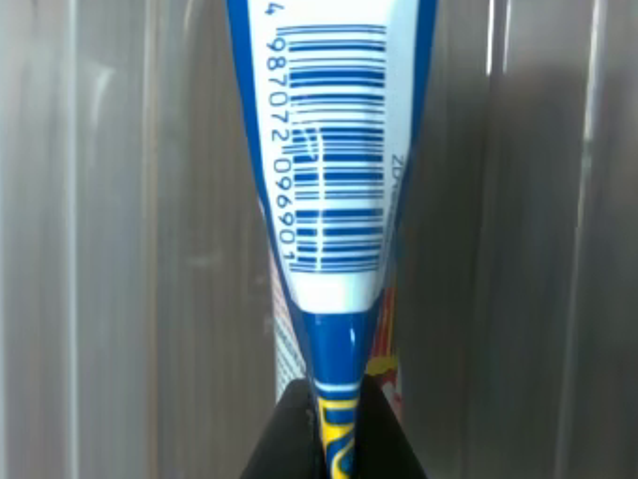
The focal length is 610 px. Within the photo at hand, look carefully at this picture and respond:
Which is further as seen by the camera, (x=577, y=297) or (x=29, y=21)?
(x=577, y=297)

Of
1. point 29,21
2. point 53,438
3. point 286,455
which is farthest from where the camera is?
point 53,438

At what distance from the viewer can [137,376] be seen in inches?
8.51

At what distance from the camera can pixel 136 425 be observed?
0.219m

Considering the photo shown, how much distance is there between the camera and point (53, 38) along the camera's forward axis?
0.641 feet

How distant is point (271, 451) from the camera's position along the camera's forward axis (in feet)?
0.232

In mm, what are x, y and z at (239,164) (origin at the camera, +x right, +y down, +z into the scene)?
(-27, -26, 206)

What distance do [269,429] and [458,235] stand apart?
0.151 m

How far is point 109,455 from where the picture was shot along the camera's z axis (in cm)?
22.0

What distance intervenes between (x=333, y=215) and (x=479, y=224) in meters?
0.152

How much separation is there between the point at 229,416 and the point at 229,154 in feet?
0.303

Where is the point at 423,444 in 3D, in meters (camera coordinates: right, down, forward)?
(0.039, 0.075, 0.228)

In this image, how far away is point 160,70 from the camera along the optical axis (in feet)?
0.654

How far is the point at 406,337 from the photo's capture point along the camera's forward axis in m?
0.220

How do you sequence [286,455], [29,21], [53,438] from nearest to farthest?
[286,455]
[29,21]
[53,438]

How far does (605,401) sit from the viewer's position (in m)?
0.230

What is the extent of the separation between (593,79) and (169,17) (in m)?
0.147

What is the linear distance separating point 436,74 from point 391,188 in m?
0.143

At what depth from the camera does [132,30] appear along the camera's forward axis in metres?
0.197

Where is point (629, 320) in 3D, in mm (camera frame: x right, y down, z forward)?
(116, 30, 225)

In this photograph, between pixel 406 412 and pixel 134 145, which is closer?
pixel 134 145

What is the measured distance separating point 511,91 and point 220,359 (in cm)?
13.8

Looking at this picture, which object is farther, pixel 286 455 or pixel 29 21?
pixel 29 21
